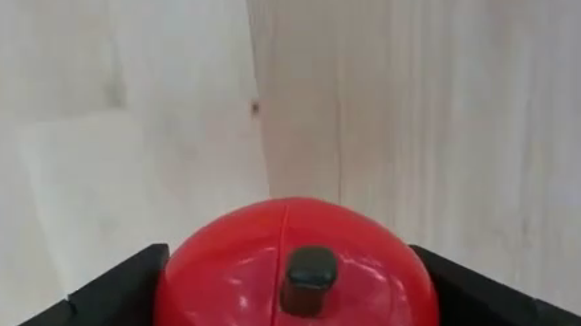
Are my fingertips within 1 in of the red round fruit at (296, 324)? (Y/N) N
